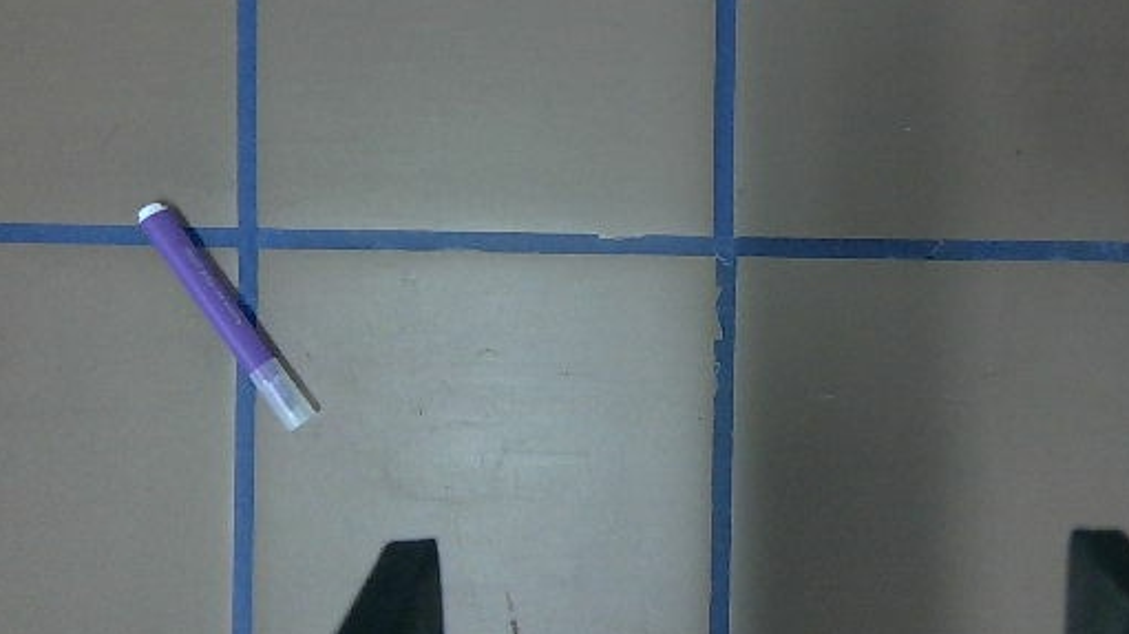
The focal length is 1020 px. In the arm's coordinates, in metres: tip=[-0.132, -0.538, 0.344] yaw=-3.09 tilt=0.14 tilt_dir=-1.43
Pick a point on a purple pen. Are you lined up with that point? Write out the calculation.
Purple pen: at (164, 228)
Where the gripper would land: (710, 324)
Offset right in the image ≈ -0.274 m
Offset up in the image ≈ 0.055 m
Image right, in the arm's axes = (cos(yaw), sin(yaw)) = (cos(-3.09), sin(-3.09)) = (-0.999, -0.052)
Image up, in the arm's axes = (-sin(yaw), cos(yaw)) = (0.052, -0.999)
Move = offset right × image right + offset up × image up = -0.274 × (-0.999, -0.052) + 0.055 × (0.052, -0.999) = (0.277, -0.041) m
Goal = tip + move = (-0.132, -0.538) + (0.277, -0.041) = (0.145, -0.579) m
Length of the move = √(0.277² + (-0.041)²) = 0.280 m
Lined up (within 0.02 m)? 0.280 ≥ 0.02, so no
